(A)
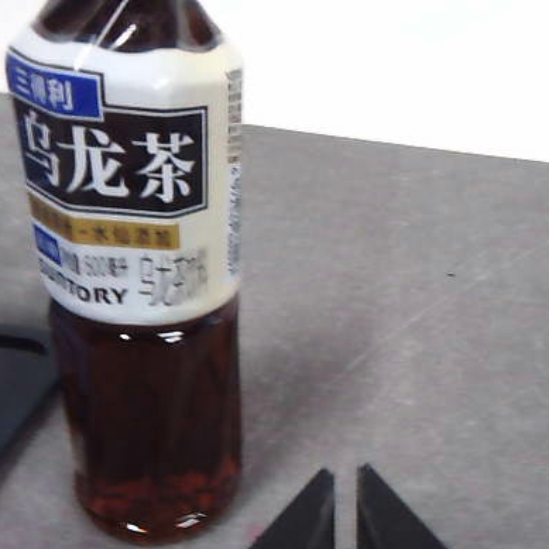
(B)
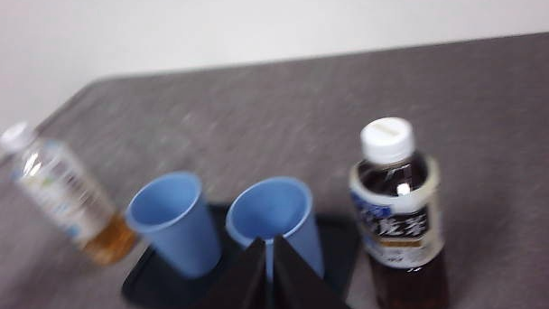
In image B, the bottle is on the right.
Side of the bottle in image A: left.
